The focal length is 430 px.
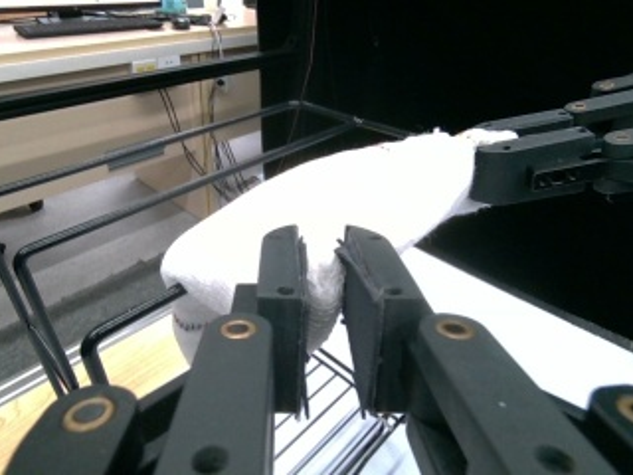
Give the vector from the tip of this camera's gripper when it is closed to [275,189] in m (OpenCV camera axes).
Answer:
(-0.011, -0.022, 0.010)

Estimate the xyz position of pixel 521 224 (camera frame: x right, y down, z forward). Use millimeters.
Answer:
(551, -35, 1215)

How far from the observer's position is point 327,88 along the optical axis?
142.4 centimetres

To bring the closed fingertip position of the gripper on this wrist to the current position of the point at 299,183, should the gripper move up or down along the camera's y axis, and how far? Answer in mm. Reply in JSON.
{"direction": "up", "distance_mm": 24}

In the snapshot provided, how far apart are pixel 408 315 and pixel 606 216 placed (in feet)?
3.90

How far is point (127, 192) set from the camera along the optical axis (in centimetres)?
189.3

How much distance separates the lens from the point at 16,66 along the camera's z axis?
39.23 inches

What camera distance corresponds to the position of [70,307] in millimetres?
1291

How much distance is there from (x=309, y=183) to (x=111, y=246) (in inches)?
64.37

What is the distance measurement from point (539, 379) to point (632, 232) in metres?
0.79

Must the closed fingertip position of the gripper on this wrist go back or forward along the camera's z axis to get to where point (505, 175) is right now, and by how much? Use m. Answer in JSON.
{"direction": "forward", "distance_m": 0.051}

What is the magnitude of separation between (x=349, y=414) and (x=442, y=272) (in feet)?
0.85

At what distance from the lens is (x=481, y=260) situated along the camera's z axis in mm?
1342

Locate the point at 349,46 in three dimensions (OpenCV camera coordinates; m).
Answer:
(0.101, -0.609, 1.379)

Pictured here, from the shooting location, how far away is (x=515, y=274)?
1.28m

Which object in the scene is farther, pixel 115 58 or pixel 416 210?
pixel 115 58

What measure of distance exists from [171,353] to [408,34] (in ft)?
3.89

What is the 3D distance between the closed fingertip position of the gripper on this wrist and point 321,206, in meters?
0.02

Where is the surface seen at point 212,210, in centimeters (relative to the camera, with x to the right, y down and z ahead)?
(-42.7, -11.0, 173.0)

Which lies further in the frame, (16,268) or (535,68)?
(535,68)

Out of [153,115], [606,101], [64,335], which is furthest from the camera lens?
[153,115]

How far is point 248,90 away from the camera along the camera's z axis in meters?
1.60

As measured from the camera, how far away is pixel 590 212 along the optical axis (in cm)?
108.6

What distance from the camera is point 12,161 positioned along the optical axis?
43.98 inches

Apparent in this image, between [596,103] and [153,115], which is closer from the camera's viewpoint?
[596,103]

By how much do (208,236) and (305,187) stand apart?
0.04 m

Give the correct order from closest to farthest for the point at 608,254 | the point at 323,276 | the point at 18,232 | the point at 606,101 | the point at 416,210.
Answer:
the point at 323,276
the point at 416,210
the point at 606,101
the point at 608,254
the point at 18,232
